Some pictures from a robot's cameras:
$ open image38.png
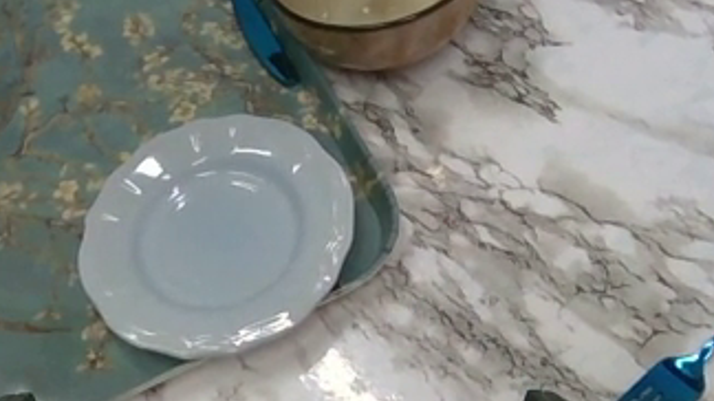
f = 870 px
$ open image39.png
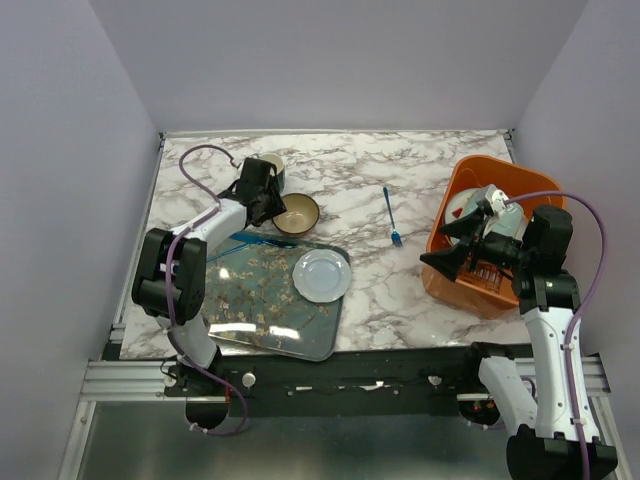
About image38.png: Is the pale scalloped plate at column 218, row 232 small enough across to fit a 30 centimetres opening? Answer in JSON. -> {"estimate": true}
